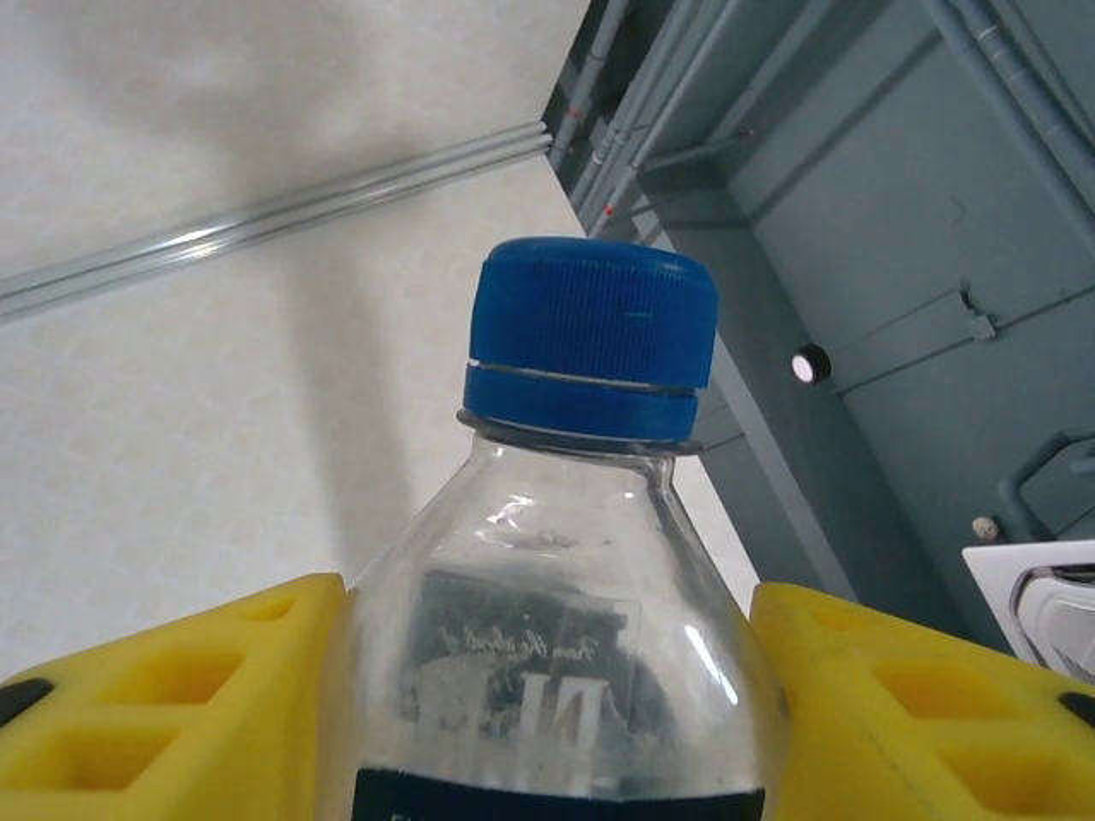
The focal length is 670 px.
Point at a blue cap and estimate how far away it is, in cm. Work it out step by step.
Location: (591, 329)
Opposite edges: (473, 321), (710, 355)
Span in pixels = √((710 − 473)² + (355 − 321)²) = 239 px
True span ≈ 2.9 cm
Distance from the camera = focal length × true span / span in pixels = 670 × 2.9 / 239 = 8.1 cm
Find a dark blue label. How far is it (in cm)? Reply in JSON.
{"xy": [389, 796], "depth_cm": 6.7}
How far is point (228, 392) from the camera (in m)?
0.78
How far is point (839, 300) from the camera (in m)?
3.02
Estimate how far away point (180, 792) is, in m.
0.05
